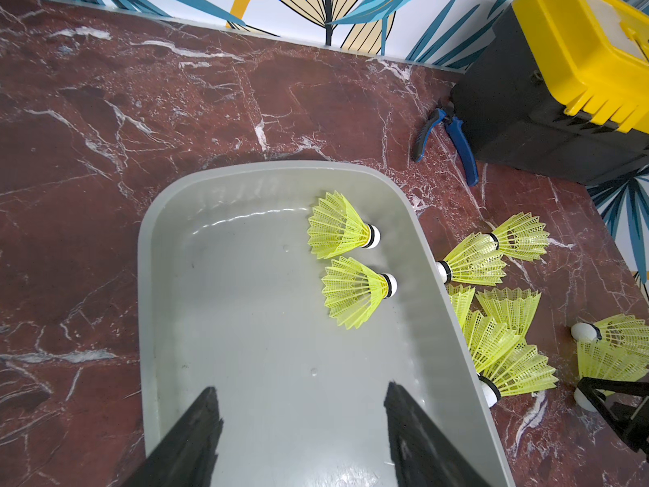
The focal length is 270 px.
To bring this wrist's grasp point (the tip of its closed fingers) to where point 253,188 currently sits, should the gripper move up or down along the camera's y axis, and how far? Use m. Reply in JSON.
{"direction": "up", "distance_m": 0.099}

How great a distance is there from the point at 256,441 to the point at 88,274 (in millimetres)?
194

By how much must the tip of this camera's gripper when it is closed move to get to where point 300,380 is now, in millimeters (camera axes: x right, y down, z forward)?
(-15, 69, 158)

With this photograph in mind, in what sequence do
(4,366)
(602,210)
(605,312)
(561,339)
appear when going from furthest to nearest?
(602,210) → (605,312) → (561,339) → (4,366)

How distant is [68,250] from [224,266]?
129mm

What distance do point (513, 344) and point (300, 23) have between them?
0.491 m

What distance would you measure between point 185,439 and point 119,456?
196 mm

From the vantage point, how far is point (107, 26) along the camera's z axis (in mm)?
295

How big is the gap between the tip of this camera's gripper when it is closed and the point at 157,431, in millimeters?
124

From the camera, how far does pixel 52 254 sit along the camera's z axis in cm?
20.9

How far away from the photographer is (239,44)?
362mm

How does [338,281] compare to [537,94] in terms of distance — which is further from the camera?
[537,94]

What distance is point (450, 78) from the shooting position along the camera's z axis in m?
0.533

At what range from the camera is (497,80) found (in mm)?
414

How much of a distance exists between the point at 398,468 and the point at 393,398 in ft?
0.058

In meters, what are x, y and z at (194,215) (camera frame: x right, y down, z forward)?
(-0.122, -0.024, 0.246)

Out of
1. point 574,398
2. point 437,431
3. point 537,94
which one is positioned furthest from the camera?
point 574,398

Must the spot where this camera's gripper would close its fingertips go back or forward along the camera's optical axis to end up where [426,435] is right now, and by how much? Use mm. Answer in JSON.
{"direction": "back", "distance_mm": 23}

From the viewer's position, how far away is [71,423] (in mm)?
184

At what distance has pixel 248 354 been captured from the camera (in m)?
0.243

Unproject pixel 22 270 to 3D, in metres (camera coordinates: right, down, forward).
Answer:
(-0.242, 0.020, 0.199)

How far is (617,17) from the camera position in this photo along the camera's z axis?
37.9cm

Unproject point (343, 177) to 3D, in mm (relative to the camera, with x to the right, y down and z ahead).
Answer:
(19, -64, 285)

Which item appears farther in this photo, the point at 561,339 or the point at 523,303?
the point at 561,339

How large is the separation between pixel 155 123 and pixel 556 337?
1.902 feet

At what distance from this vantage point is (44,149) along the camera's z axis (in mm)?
231
